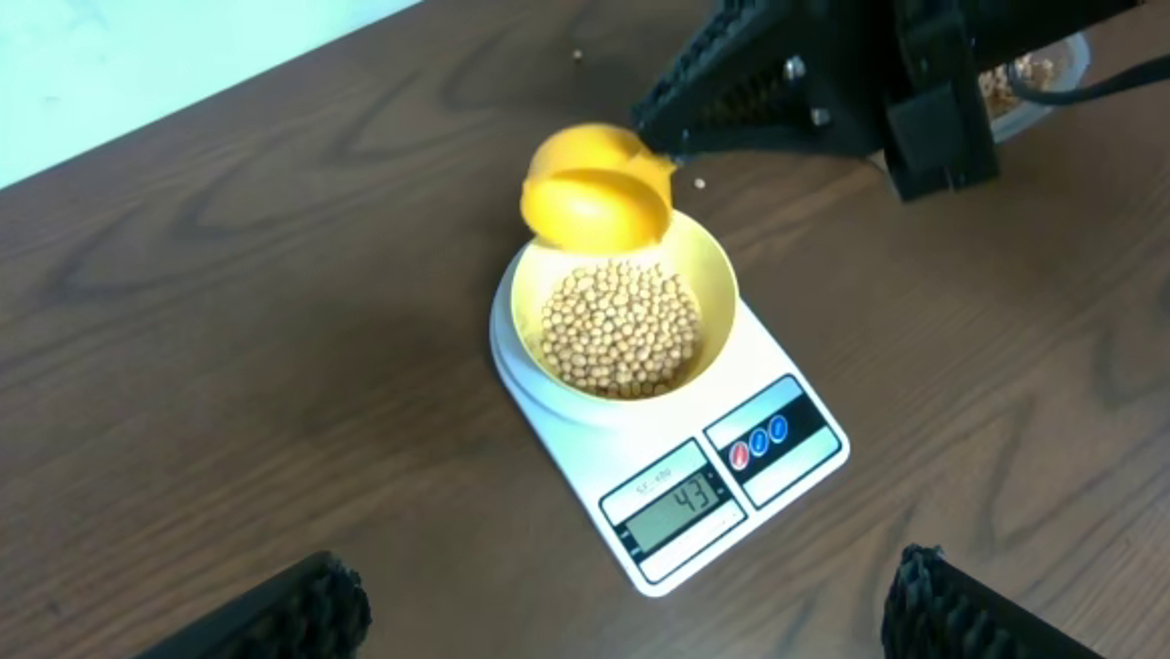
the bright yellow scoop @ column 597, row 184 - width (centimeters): 6.1
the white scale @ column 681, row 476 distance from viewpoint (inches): 14.7
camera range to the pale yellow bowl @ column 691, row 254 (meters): 0.373
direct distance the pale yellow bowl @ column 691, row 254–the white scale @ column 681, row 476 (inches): 5.0
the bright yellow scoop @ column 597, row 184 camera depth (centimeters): 27.8
